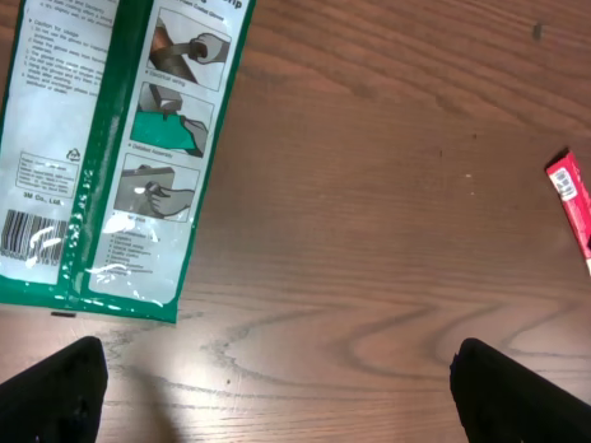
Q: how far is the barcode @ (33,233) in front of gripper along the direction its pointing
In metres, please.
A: around 0.162 m
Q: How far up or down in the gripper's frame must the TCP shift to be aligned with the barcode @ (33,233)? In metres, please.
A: 0.056 m down
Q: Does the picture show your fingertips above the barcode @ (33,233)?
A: no
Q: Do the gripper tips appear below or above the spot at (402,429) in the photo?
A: above
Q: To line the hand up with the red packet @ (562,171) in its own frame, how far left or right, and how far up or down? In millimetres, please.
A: 284 mm to the right, then 68 mm down
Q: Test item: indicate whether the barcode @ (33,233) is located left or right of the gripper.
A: left
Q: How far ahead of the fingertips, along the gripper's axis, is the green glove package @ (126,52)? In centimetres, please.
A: around 20.9 cm
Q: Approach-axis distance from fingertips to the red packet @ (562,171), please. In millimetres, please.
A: around 315 mm
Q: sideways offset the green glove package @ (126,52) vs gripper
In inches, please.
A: 3.7 in to the left
